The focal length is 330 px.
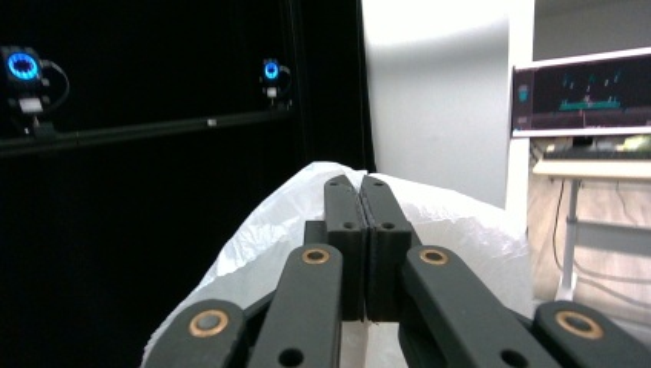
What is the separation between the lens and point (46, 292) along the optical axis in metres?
0.995

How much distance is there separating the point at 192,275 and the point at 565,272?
178.6 centimetres

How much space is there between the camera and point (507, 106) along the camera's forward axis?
1.609 meters

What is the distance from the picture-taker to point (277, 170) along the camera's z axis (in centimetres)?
165.5

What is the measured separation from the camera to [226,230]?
4.804 ft

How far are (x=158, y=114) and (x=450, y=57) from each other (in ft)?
4.525

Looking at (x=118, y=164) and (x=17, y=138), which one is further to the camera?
(x=118, y=164)

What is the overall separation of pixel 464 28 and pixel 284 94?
36.53 inches

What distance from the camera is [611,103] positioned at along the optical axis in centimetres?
144.9

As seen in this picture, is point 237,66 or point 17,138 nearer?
point 17,138

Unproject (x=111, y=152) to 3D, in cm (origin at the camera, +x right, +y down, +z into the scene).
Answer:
(-69.1, -10.0, 107.5)

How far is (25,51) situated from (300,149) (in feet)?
3.419

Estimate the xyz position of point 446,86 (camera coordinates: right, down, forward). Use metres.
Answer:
(0.629, -0.504, 1.729)

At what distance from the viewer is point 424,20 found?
1.701 m

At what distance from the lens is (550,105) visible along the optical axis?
155.6 centimetres

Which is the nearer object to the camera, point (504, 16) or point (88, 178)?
point (88, 178)

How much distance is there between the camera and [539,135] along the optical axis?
1.606 metres

